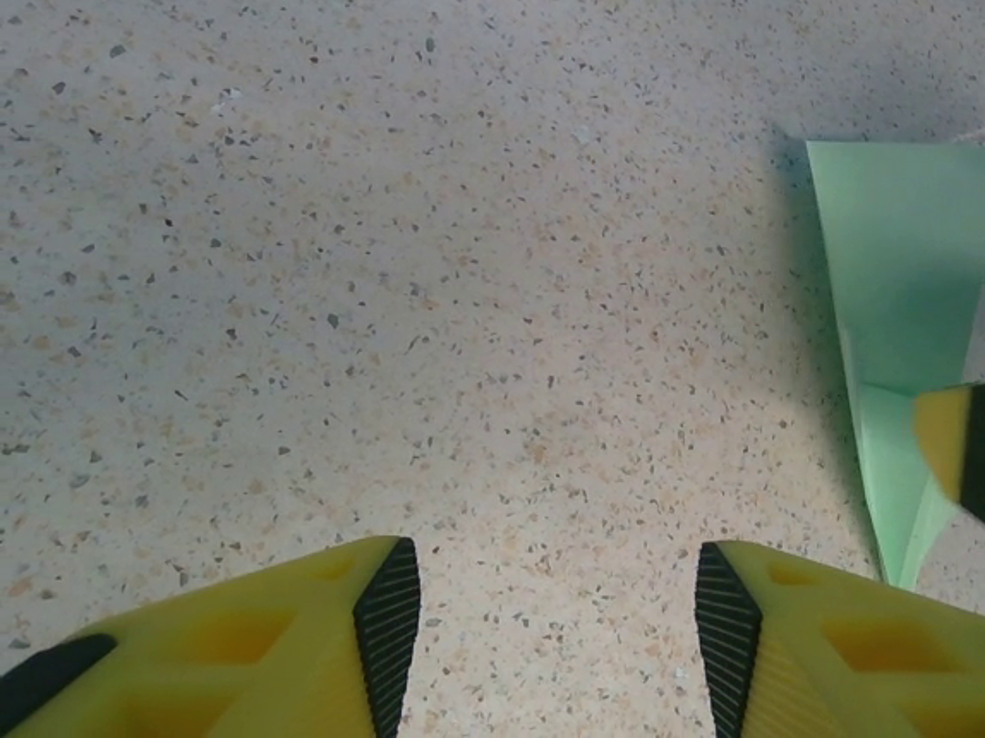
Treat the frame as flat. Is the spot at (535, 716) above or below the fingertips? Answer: Below
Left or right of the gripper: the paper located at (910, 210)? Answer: Right
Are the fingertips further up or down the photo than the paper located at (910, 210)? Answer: Down
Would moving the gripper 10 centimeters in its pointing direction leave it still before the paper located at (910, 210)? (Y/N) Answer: Y
